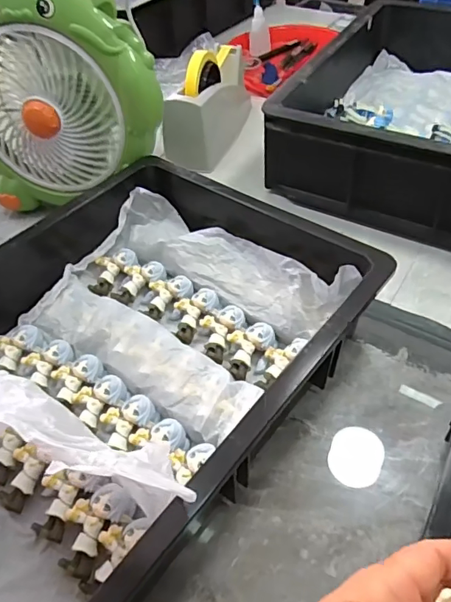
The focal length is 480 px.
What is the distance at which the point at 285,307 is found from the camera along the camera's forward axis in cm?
43.9

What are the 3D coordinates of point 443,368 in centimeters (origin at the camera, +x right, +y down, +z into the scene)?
(20.2, 6.2, 44.5)

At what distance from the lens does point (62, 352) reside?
43.9cm

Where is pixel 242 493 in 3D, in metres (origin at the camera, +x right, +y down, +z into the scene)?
(0.013, 0.148, 0.371)

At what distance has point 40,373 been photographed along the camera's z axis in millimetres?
430

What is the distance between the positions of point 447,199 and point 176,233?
295mm

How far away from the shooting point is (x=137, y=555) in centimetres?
26.7

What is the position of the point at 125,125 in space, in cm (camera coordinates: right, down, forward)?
(-10.5, -18.5, 50.9)

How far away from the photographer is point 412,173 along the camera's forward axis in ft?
1.71

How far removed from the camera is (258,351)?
44.1 cm

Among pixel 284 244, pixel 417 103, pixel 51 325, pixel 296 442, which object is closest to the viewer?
pixel 296 442

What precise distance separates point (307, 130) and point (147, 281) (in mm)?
241

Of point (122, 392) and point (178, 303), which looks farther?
point (178, 303)

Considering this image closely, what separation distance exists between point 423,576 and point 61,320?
36.8cm

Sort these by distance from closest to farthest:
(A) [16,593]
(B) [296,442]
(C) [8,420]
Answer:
(C) [8,420]
(A) [16,593]
(B) [296,442]

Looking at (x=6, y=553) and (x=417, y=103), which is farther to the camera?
(x=417, y=103)

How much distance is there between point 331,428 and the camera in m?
0.41

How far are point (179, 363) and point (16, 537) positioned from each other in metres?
0.18

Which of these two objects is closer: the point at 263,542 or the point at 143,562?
the point at 143,562

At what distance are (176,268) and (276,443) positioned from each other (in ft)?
0.68

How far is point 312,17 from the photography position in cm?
100.7

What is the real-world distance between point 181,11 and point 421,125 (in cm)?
51.8

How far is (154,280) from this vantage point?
495mm
